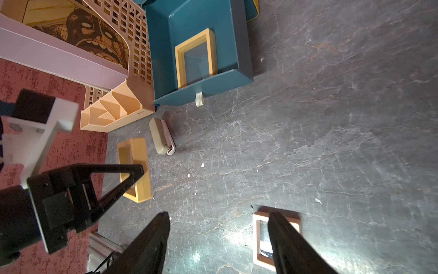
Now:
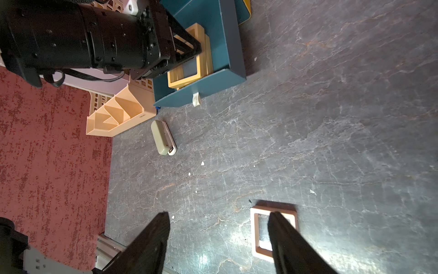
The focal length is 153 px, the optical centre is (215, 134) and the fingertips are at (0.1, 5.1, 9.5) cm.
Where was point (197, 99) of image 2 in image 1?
[200, 99]
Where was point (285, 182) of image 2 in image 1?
[289, 189]
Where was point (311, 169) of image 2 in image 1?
[317, 177]
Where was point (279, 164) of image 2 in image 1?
[283, 170]
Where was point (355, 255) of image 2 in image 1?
[360, 268]
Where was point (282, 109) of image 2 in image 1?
[288, 113]
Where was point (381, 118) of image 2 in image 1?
[393, 129]
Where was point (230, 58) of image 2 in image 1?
[239, 58]
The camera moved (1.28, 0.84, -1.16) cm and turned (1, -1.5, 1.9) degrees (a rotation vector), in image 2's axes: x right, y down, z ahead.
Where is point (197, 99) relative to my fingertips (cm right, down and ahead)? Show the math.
In image 1: (200, 99)
Lens distortion: small
Corrected for the turn = (200, 99) rotated by (-1, 1.5, -1.9) degrees = (203, 102)
Parallax in x = 203 − 197 = 6 px, too small to triangulate
Depth by eye ≈ 28.1 cm
Right of the camera ≈ -3.4 cm
Down from the camera ≈ -6.0 cm
Offset = (right, down, depth) − fingertips = (-3.4, -6.0, 28.1) − (0.1, 5.1, 9.5) = (-3.5, -11.1, 18.6) cm
Between the fingers? no
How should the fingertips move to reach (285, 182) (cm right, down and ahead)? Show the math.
In image 1: (289, 189)
Lens distortion: small
Corrected for the turn = (289, 189) rotated by (-1, 1.5, -1.9) degrees = (296, 190)
Parallax in x = 296 − 285 = 11 px
Pixels from centre = 296 − 215 = 81 px
Depth = (focal length × move right − pixels from centre × move ahead) ÷ parallax = (153 × 1.28 − 81 × (-1.16)) ÷ 11 = (195.84 − (-93.96)) ÷ 11 = 289.8 ÷ 11 = 26.3 cm
Right of the camera ≈ 12.0 cm
Down from the camera ≈ 7.7 cm
Offset = (right, down, depth) − fingertips = (12.0, 7.7, 26.3) − (0.1, 5.1, 9.5) = (11.9, 2.6, 16.8) cm
Between the fingers? no
